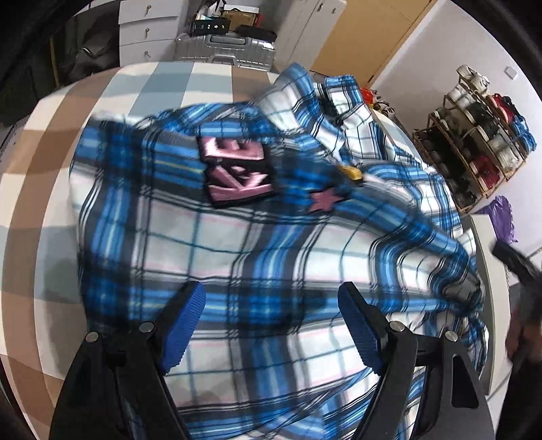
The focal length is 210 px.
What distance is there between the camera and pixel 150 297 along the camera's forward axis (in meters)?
0.110

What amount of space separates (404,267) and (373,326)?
0.451ft

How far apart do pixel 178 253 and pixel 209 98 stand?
0.210 meters

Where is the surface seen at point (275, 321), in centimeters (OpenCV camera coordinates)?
(0.3, 6.1, 13.4)

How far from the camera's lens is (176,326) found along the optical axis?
0.073 meters

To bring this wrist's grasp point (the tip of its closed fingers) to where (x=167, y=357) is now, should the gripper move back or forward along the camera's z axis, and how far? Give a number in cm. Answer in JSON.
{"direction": "back", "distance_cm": 7.0}

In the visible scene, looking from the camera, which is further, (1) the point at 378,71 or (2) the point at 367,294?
(1) the point at 378,71

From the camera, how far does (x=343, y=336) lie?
0.144 m

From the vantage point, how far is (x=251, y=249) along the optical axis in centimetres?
14.1

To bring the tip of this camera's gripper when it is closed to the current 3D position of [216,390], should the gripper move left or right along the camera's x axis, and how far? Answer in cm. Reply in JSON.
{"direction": "left", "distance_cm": 3.5}

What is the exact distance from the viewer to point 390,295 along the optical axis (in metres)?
0.160

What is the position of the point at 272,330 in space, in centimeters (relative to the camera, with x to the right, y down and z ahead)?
(0.1, 6.7, 13.2)

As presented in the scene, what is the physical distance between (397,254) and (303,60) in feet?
4.119

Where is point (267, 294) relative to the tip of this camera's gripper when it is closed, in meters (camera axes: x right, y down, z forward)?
(-0.002, 0.007, 0.007)

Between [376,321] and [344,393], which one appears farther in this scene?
[344,393]

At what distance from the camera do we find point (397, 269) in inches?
6.78

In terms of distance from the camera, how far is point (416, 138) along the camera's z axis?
1.080 metres

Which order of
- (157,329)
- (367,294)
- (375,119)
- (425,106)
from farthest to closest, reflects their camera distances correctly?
(425,106) > (375,119) > (367,294) > (157,329)

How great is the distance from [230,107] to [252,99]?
0.063 m

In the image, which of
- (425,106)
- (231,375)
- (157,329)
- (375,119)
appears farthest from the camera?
(425,106)

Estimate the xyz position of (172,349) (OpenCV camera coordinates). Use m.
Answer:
(-0.039, 0.046, 0.066)

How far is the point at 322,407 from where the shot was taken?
11.5cm

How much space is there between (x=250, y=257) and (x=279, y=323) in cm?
5.0

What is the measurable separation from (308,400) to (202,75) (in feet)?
1.342

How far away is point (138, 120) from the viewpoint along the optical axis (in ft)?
0.551

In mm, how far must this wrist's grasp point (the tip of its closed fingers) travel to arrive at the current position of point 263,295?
11
